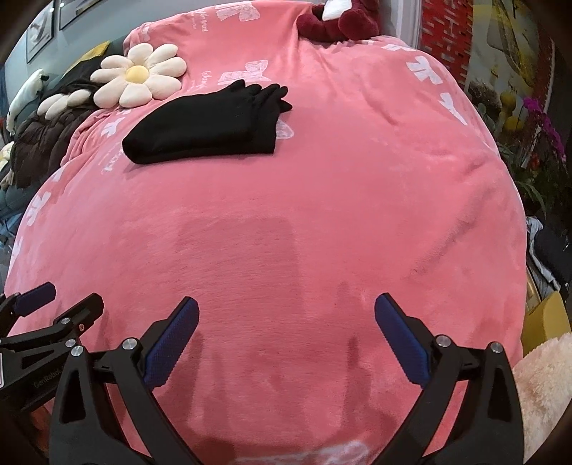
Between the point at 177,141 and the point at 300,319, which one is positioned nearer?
the point at 300,319

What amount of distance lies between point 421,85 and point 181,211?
65.8cm

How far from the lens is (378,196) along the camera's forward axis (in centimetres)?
22.4

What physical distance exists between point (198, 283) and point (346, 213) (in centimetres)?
14.1

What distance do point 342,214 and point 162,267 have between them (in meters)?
0.164

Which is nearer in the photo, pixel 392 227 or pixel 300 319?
pixel 300 319

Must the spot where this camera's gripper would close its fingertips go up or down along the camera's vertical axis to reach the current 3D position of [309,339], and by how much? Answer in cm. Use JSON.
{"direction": "down", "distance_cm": 3.7}

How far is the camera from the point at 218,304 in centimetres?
14.5

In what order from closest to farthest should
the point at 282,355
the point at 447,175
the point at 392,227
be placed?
the point at 282,355
the point at 392,227
the point at 447,175

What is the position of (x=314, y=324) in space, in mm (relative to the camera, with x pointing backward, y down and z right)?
(-141, 63, 19)

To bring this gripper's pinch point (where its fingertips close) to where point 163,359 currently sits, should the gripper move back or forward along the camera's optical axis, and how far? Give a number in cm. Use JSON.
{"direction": "back", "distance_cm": 6.2}

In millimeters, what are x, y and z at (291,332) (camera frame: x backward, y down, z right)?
(-138, 68, 4)

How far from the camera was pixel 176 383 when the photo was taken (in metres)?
0.113

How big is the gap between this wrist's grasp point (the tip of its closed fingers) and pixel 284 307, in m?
0.024

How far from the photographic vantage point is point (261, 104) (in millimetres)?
287

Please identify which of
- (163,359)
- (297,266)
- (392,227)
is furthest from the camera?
(392,227)

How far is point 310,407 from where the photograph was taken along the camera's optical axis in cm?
11.2

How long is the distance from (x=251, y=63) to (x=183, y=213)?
95.3 cm

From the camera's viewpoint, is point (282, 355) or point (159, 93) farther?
point (159, 93)

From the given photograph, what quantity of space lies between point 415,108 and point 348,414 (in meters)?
0.592

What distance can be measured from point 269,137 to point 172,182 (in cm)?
12.9

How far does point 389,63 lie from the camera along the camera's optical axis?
0.462 meters

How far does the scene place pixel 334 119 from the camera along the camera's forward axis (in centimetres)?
36.9

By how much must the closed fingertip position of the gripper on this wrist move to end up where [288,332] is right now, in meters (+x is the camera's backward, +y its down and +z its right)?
(-0.009, 0.032, 0.001)

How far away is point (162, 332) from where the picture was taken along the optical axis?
0.248 ft

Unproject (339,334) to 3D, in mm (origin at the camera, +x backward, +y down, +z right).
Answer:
(-136, 71, 36)

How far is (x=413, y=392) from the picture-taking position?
11.0 cm
